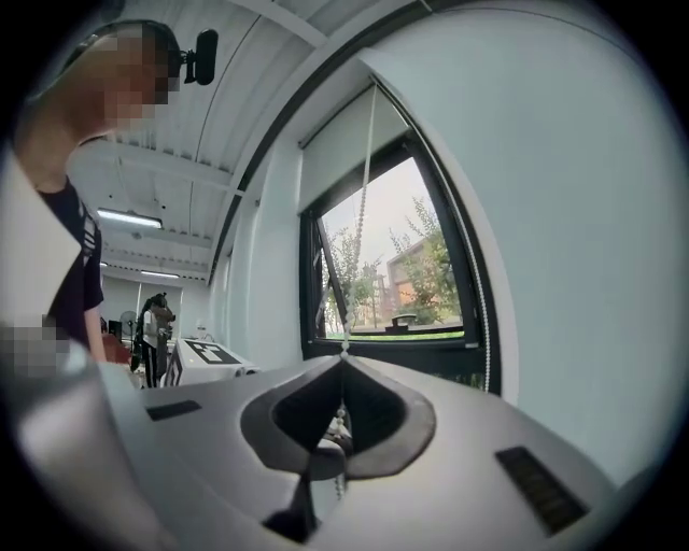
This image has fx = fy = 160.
> What is the depth value of the spot at 283,138?
The depth of the spot at 283,138 is 953 mm.
> What is the depth value of the pale roller blind @ 346,145?
From the viewpoint of this photo, the pale roller blind @ 346,145 is 704 mm away.
> Give me the depth of the spot at 343,136.
The spot at 343,136 appears at a camera distance of 733 mm.
> Report the depth value at the spot at 220,368.
The distance from the camera to the spot at 220,368 is 111 mm.
> depth of the spot at 276,163
In camera coordinates, the spot at 276,163 has a depth of 869 mm.
> How far into the scene is the spot at 252,276, counting from the camera?
The estimated depth of the spot at 252,276 from the camera is 677 mm.
> How far is the spot at 343,136 from the pale roller blind @ 346,145?
From the spot at 343,136 to the pale roller blind @ 346,145 it is 110 mm.
> please estimate depth for the spot at 484,361
The spot at 484,361 appears at a camera distance of 300 mm.
